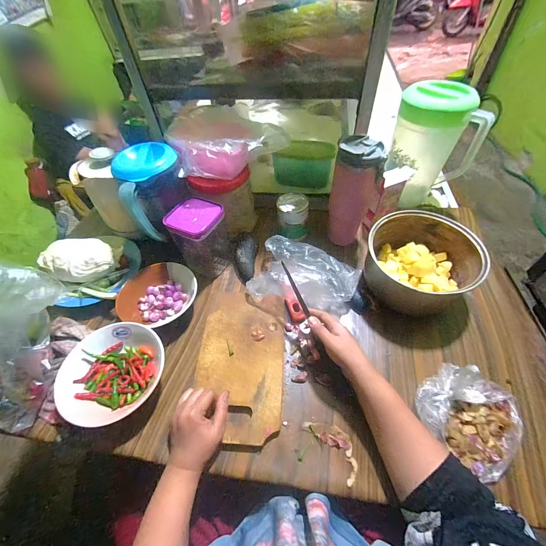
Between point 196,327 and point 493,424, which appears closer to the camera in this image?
point 493,424

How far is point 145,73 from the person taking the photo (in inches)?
20.96

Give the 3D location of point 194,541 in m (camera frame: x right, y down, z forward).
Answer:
(-0.124, 0.423, 0.417)

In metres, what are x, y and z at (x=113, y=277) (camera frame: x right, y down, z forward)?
(-0.364, 0.011, 0.604)

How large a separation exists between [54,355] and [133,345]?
0.477ft

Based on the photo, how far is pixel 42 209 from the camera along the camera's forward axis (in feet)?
5.082

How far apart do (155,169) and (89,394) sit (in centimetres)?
40.9

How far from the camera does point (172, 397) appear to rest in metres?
0.464

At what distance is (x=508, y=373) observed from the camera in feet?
1.515

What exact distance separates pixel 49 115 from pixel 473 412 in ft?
6.908

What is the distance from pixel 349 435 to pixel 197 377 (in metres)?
0.268

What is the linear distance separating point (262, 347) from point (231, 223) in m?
0.286

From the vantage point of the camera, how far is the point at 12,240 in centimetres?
146.7

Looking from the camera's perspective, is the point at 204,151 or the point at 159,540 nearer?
the point at 159,540

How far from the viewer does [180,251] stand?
600mm

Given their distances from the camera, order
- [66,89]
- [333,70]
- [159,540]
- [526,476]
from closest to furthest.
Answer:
[159,540], [526,476], [333,70], [66,89]

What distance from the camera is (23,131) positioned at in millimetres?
1411

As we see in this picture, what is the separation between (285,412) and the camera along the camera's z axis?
438 mm

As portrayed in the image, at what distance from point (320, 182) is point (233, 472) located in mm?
657

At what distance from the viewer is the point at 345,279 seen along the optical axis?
0.524m

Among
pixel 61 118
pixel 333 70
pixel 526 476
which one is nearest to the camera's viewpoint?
pixel 526 476

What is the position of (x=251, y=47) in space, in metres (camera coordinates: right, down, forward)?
(-0.040, -0.419, 0.491)

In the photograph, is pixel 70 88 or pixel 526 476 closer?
pixel 526 476
